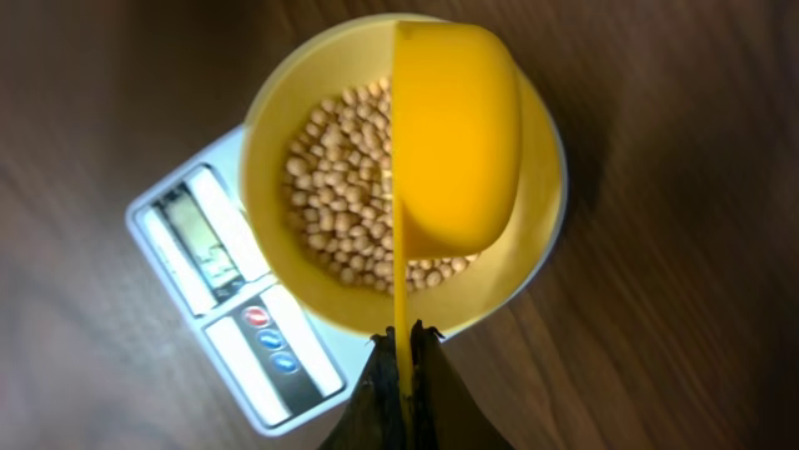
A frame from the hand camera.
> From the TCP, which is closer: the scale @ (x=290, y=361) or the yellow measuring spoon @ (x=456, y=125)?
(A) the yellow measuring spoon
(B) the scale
A
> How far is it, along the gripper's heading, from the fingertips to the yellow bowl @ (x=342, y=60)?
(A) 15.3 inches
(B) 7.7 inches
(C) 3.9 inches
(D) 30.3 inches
C
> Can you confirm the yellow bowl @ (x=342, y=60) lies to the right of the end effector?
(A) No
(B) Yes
A
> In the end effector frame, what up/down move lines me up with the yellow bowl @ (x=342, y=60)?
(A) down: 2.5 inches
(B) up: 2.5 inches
B
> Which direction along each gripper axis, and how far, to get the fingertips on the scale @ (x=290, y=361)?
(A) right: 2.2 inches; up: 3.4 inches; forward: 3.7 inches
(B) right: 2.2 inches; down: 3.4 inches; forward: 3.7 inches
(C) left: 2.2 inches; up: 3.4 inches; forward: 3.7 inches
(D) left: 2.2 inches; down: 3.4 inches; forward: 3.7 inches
D
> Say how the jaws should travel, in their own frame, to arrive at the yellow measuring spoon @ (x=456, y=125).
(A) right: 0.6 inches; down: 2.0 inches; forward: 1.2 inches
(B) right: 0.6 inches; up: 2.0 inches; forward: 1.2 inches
B
